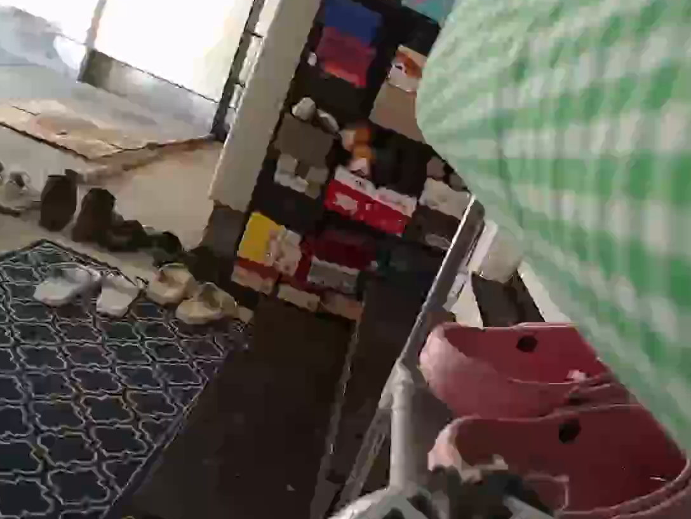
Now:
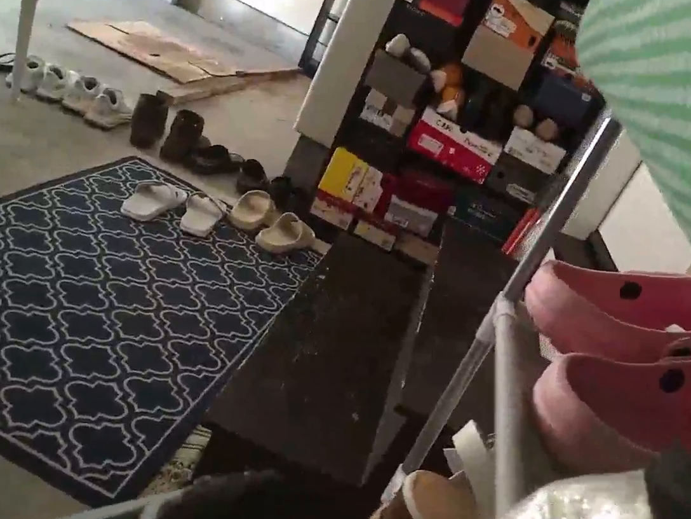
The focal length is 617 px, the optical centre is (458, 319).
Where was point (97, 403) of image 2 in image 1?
[21, 501]
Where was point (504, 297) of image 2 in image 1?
[401, 365]
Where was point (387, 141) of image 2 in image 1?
[303, 203]
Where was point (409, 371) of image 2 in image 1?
[338, 435]
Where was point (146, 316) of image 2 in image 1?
[66, 404]
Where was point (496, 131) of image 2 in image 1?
[410, 184]
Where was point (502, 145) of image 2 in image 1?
[416, 197]
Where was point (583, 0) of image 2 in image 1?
hidden
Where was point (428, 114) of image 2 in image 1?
[340, 173]
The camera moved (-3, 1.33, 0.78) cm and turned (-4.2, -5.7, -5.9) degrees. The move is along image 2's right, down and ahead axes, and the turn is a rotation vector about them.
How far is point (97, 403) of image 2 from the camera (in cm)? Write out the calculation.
Same point in image 1: (21, 501)
Lens distortion: too large to triangulate
Depth ≈ 107.8 cm
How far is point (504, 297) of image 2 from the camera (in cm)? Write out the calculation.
Same point in image 1: (401, 365)
Lens distortion: small
Corrected for the turn = (401, 365) rotated by (4.2, 5.7, 5.9) degrees = (460, 317)
Disparity in x = 460 − 504 = -44 px
Pixels from centre = 460 − 458 = 2 px
Depth = (focal length × move right − pixels from centre × move ahead) ÷ disparity = (617 × (-3) − 2 × 0.78) ÷ (-44) = (-1851 − 1.56) ÷ (-44) = -1852.56 ÷ (-44) = 42.1 cm
